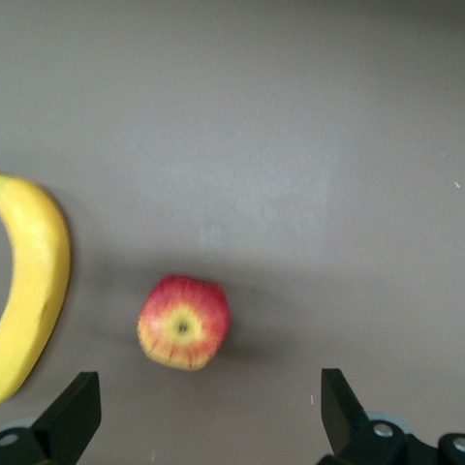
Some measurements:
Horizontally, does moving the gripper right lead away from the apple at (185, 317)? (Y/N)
Y

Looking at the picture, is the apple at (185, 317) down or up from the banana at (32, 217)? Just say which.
Down

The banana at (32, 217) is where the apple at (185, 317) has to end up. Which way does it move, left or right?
Left

